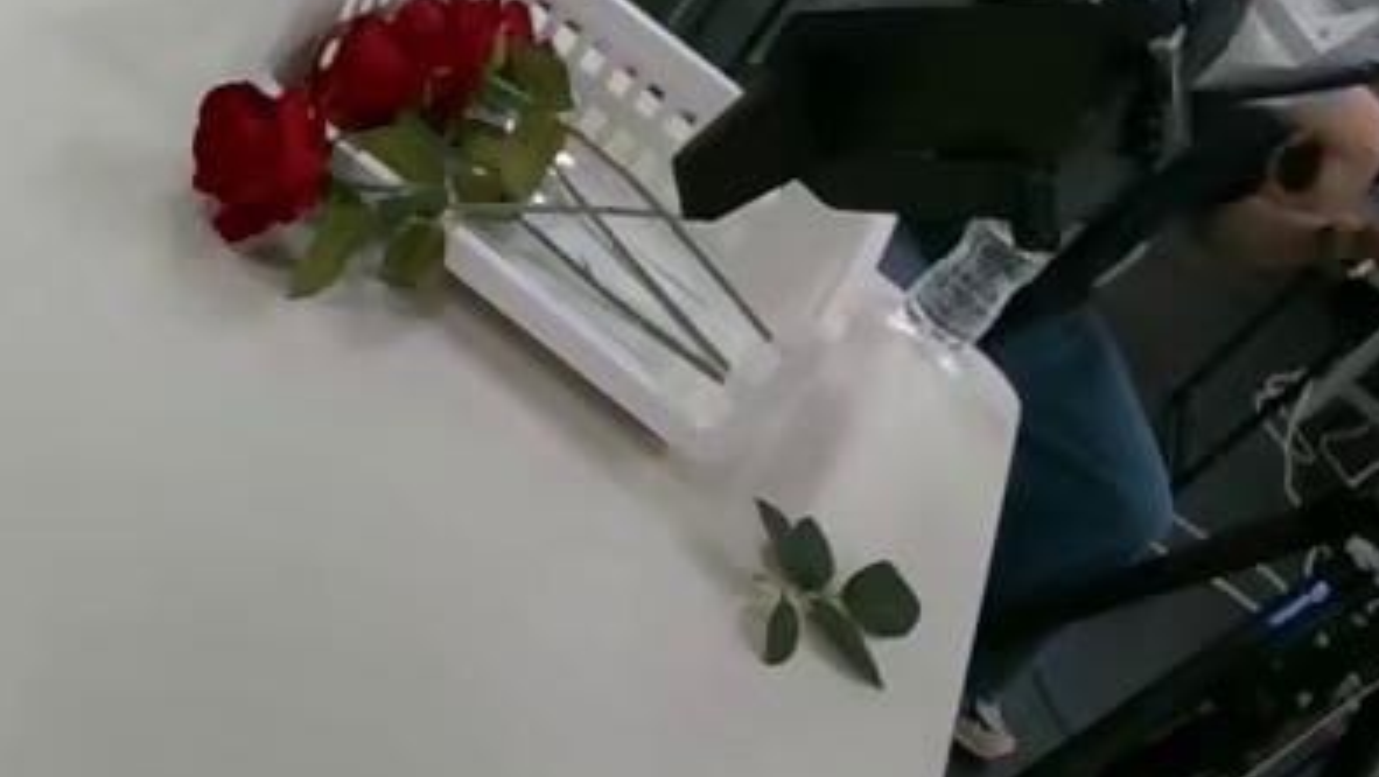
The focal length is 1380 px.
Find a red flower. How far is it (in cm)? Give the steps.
Position in the image: (260, 155)
Opposite edges: (260, 89), (260, 232)
Size in the image = 232 - 89 = 143 px
Physical size ≈ 7.2 cm
Depth = focal length * physical size / size in the image = 1380 * 7.2 / 143 = 69.5 cm
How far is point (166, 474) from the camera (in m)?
0.588
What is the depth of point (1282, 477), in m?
3.599
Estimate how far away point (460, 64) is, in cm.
83.0
